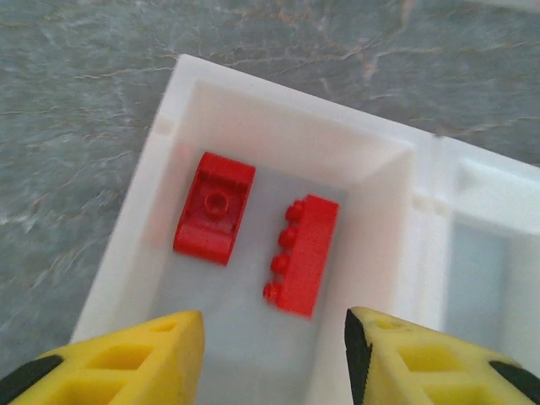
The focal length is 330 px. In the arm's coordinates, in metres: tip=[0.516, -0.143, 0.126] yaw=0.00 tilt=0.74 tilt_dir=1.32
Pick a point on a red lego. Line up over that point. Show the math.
Red lego: at (208, 224)
Where the gripper would land: (232, 308)
Gap right in the picture ≈ -0.016 m
Gap up in the picture ≈ 0.045 m
Picture right, in the arm's axes = (cos(yaw), sin(yaw)) = (cos(0.00), sin(0.00)) = (1.000, 0.000)
Picture up, in the arm's axes = (-sin(yaw), cos(yaw)) = (0.000, 1.000)
Move = gap right × picture right + gap up × picture up = -0.016 × (1.000, 0.000) + 0.045 × (0.000, 1.000) = (-0.016, 0.045) m
Target = tip + move = (0.516, -0.143) + (-0.016, 0.045) = (0.500, -0.098) m
Distance to move = √((-0.016)² + 0.045²) = 0.048 m
Lined up already (within 0.02 m)? 0.048 ≥ 0.02, so no
